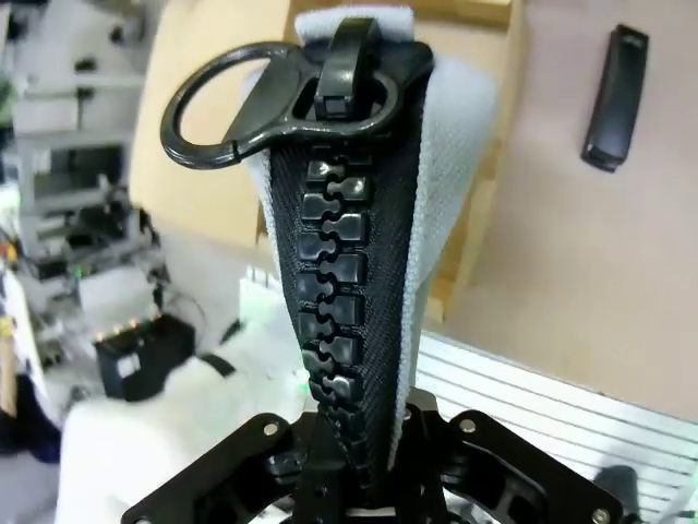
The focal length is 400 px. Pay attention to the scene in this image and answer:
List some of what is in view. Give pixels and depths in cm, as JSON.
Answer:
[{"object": "grey pouch", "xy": [447, 143], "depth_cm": 7.3}]

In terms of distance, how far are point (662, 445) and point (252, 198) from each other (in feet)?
2.057

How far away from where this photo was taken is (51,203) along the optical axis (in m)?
1.463

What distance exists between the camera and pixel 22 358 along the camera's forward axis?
1.620 meters

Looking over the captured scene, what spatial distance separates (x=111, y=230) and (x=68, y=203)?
41.6 centimetres

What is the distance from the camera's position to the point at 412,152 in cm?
7.1

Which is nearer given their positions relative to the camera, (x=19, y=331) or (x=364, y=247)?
(x=364, y=247)

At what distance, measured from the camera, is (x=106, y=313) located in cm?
190.1

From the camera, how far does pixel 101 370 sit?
5.788 ft

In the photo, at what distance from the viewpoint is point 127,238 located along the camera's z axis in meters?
1.981

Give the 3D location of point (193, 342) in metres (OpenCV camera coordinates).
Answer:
(-0.883, 0.411, 2.125)

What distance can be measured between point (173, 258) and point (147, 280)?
0.225 m

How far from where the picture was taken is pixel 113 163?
183.9 centimetres

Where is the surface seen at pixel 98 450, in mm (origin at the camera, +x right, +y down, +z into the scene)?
(-265, 191, 332)

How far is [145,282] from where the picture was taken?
2.130 m

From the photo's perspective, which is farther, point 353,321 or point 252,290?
point 252,290

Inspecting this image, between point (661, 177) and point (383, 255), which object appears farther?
point (661, 177)
